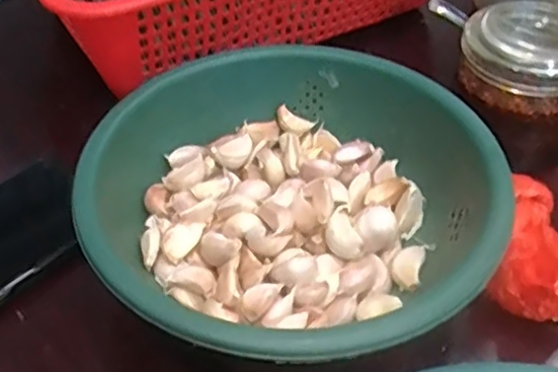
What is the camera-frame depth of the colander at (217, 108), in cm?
37.4
